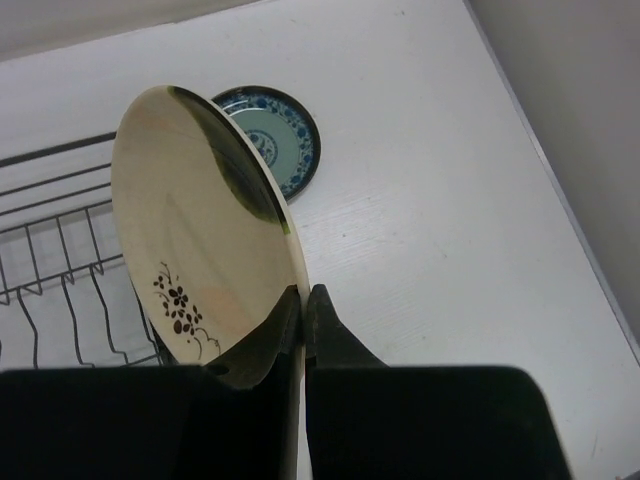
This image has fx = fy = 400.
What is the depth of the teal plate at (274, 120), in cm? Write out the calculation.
True span ≈ 13.6 cm
Edges: (246, 86), (312, 176)
Span in the image = √((312 - 246)² + (176 - 86)²) = 112 px
Depth = focal length × true span / span in the image = 400 × 13.6 / 112 = 48.6 cm
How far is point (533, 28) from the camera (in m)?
0.520
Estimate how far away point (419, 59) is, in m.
0.522
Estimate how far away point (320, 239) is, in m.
0.458
